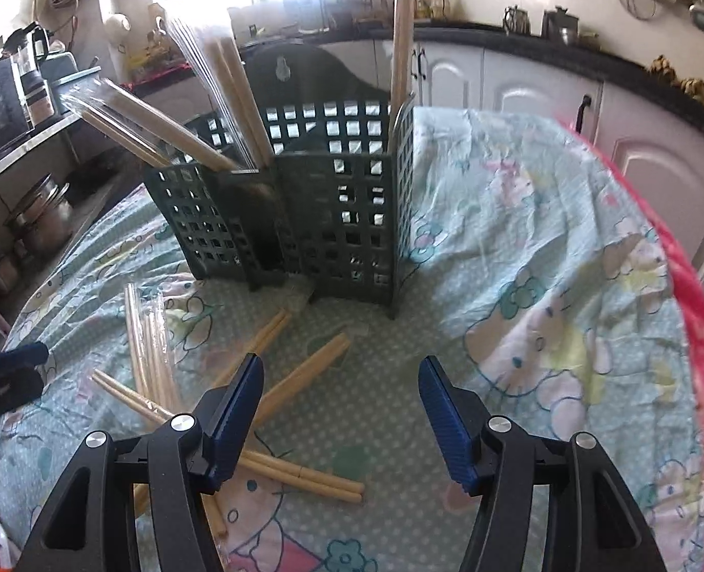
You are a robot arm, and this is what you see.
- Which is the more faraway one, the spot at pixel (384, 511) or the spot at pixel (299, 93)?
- Probably the spot at pixel (299, 93).
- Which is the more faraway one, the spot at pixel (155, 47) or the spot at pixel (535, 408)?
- Probably the spot at pixel (155, 47).
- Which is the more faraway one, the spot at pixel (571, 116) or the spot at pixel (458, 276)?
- Probably the spot at pixel (571, 116).
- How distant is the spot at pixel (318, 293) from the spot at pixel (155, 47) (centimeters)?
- About 188.1 cm, straight-line.
